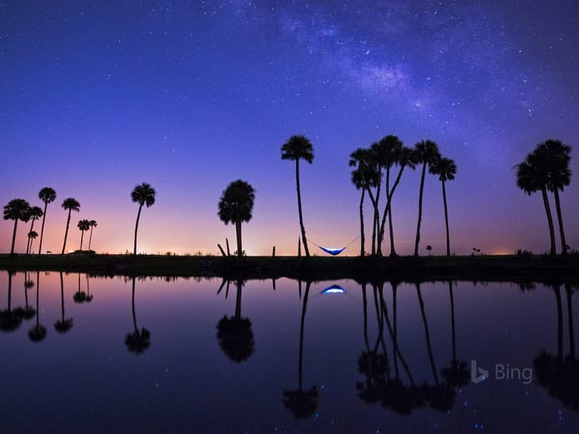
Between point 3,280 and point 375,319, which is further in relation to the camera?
point 3,280

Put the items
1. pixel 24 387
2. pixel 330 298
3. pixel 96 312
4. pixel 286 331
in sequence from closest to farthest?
pixel 24 387, pixel 286 331, pixel 96 312, pixel 330 298

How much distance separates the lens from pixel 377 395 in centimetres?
739

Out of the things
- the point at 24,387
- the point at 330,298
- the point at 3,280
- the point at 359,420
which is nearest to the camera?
the point at 359,420

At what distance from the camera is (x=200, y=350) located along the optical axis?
10709 mm

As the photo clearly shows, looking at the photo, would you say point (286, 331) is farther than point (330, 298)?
No

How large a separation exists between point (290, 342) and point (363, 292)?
14257 mm

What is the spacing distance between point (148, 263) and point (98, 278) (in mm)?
14287

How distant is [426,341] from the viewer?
11.9 metres

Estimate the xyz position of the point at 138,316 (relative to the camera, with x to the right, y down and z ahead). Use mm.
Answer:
(-7032, 4665, 16279)

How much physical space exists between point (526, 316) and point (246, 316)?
1252cm

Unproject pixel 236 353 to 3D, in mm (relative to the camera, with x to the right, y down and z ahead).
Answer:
(-1584, 4057, 10527)

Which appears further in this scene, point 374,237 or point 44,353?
point 374,237

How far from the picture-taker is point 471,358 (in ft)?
32.7

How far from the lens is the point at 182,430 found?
18.8 feet

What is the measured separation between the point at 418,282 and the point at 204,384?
27.0 metres

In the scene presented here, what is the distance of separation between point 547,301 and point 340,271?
24506 mm

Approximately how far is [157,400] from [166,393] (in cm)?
39

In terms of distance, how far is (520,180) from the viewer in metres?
45.9

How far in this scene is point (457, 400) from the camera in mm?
7182

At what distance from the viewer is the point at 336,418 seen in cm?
635

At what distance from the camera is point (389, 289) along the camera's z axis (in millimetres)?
26360

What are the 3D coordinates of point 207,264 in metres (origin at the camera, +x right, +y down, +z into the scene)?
(-10.87, 6.34, 46.51)
